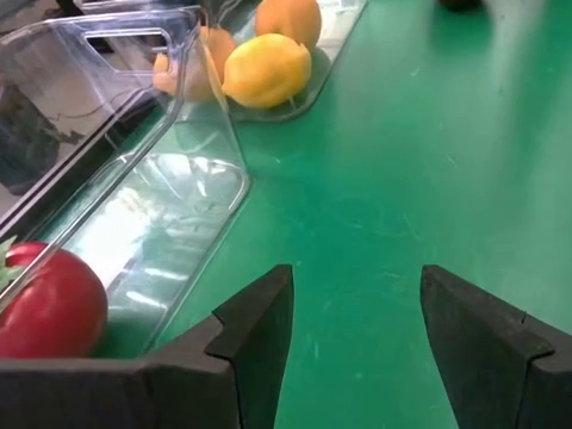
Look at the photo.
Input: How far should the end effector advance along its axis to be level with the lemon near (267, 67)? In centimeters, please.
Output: 21.0
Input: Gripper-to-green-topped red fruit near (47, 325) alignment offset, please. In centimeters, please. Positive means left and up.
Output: [13.1, -4.4]
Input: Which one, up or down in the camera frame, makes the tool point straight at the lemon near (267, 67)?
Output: up
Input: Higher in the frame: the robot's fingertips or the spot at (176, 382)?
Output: The robot's fingertips.
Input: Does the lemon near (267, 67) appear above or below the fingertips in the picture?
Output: Above.
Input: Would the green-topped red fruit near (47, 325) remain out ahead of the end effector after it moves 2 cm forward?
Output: Yes.
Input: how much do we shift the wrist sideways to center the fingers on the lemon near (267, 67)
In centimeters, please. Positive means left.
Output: 5.5
